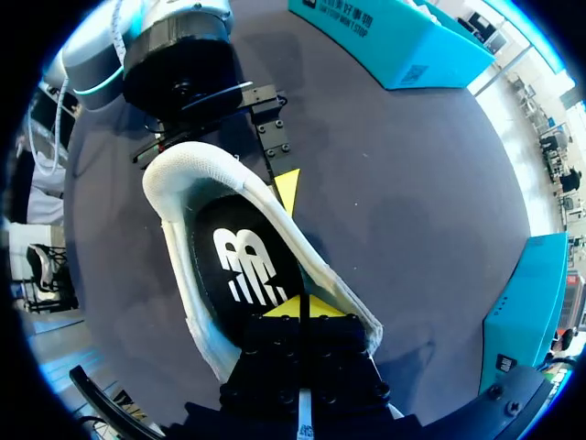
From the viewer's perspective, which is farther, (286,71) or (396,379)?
(286,71)

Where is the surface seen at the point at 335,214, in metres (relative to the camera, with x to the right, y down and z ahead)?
(0.029, -0.010, 0.186)

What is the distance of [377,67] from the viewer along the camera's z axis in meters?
0.20

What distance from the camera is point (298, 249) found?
0.326 ft

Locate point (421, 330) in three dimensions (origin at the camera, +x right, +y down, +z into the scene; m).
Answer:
(0.144, 0.130, 0.182)

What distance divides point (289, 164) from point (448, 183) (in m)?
0.22

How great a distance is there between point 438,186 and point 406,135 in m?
0.08

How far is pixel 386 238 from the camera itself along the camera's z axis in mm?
189

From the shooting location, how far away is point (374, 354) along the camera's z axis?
174 mm

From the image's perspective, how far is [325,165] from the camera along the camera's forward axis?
0.19 m

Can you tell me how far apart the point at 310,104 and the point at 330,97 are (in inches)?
1.17

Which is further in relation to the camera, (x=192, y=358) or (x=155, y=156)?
(x=192, y=358)

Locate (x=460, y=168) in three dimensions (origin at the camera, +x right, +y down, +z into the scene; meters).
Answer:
(0.233, -0.086, 0.213)

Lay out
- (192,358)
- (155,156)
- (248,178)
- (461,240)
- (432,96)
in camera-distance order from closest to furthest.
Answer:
(248,178) < (155,156) < (192,358) < (461,240) < (432,96)

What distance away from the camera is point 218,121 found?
123mm

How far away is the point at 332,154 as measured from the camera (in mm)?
193

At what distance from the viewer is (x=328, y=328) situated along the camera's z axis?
0.08 m

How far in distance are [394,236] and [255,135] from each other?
184 mm

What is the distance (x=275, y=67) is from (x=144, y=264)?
0.31 meters

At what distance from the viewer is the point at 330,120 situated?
19.8 cm

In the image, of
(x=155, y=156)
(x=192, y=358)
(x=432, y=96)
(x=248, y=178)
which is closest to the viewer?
(x=248, y=178)

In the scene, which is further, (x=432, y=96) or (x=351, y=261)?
(x=432, y=96)

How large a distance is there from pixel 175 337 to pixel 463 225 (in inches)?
15.51
